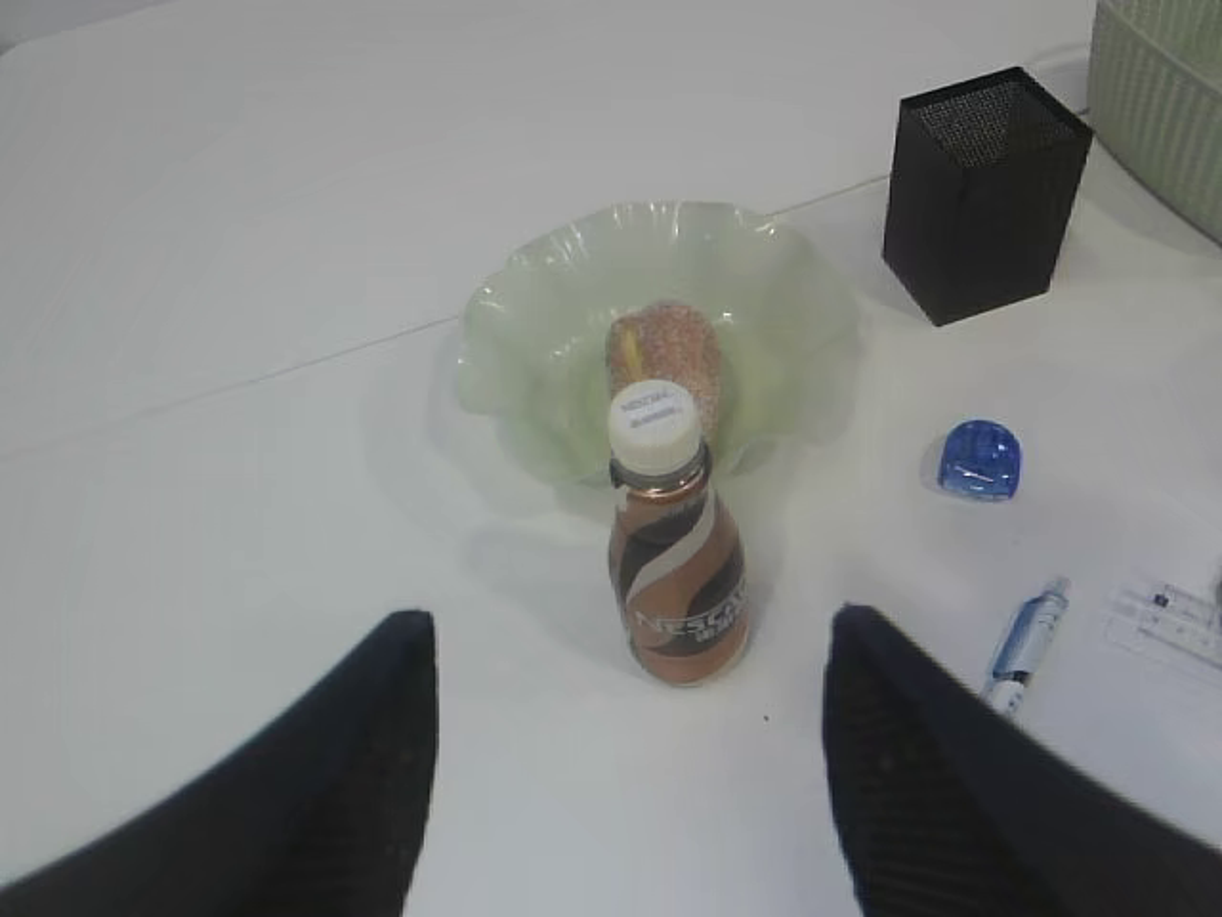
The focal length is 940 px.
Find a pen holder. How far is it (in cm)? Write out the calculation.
Position in the image: (995, 211)
Endpoints: (971, 314), (1002, 72)
Size in pixels = sqrt((1002 - 971)^2 + (314 - 72)^2) = 244 px
Actual size ≈ 13.2 cm
Distance from the camera = focal length * actual size / size in pixels = 940 * 13.2 / 244 = 50.9 cm
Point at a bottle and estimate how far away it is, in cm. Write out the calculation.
Position in the image: (676, 549)
Endpoints: (609, 547), (730, 517)
Size in pixels = sqrt((730 - 609)^2 + (547 - 517)^2) = 125 px
Actual size ≈ 4.8 cm
Distance from the camera = focal length * actual size / size in pixels = 940 * 4.8 / 125 = 36.1 cm
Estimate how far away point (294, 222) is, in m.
0.702
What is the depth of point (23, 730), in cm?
46.1
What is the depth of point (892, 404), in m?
0.515
